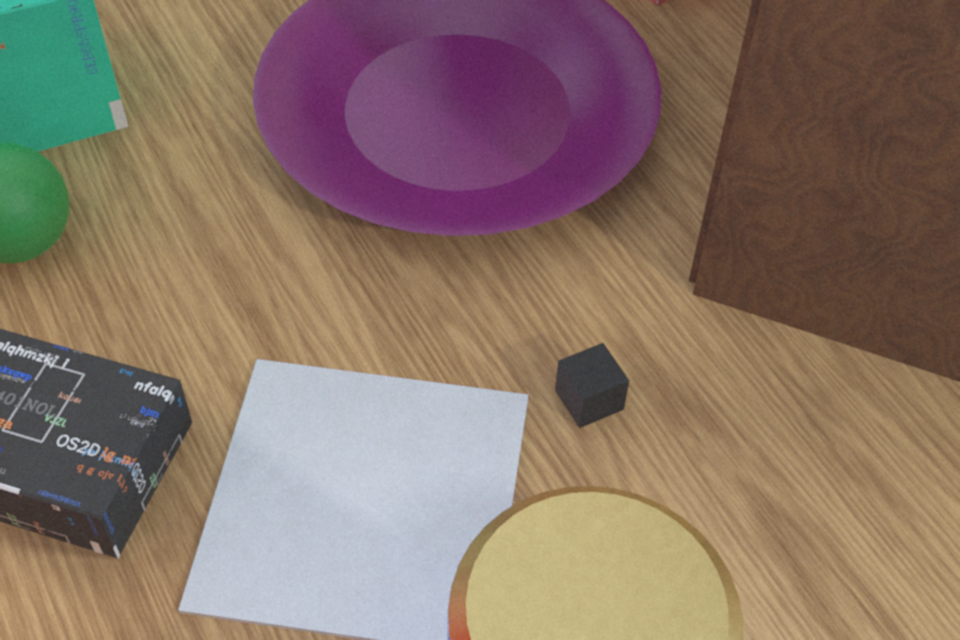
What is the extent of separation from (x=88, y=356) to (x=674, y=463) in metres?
0.205

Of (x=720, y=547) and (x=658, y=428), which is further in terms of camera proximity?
(x=658, y=428)

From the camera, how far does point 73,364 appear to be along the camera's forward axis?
1.440 ft

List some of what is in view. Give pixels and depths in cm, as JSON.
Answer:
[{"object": "tile", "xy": [352, 501], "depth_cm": 43.8}, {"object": "plate", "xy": [457, 108], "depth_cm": 55.3}]

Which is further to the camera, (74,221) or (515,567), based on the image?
(74,221)

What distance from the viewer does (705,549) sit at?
296 mm

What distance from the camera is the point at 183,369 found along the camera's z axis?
47.3 cm

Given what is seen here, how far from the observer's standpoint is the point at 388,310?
49.1 cm

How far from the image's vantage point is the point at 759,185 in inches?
17.42

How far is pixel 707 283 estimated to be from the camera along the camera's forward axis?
49.0 centimetres

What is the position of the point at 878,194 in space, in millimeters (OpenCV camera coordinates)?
(130, -41, 424)

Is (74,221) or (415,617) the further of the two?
(74,221)

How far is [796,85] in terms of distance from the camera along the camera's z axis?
1.329ft

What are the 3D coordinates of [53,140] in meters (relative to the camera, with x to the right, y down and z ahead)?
(-0.177, -0.074, 0.537)

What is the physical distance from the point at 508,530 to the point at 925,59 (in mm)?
194

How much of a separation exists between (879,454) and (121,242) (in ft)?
0.973

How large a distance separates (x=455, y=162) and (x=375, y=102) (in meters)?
0.049

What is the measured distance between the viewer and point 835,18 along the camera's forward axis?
1.251 feet
